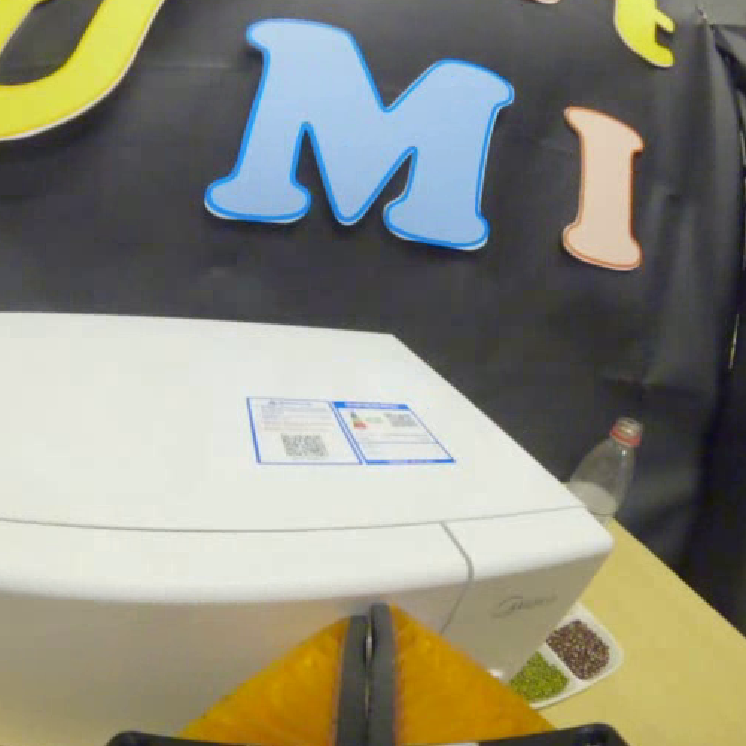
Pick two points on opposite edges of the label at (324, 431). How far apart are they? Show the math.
Real span ~ 8.9 cm
Opposite edges: (252, 431), (428, 431)
Apparent span = 428 - 252 = 176 px
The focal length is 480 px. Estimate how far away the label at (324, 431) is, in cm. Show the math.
Distance = focal length * real span / apparent span = 480 * 8.9 / 176 = 24.3 cm
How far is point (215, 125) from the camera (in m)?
0.424
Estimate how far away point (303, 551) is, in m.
0.147
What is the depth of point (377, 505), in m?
0.177
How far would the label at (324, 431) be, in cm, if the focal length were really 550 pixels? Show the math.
Distance = focal length * real span / apparent span = 550 * 8.9 / 176 = 27.8 cm
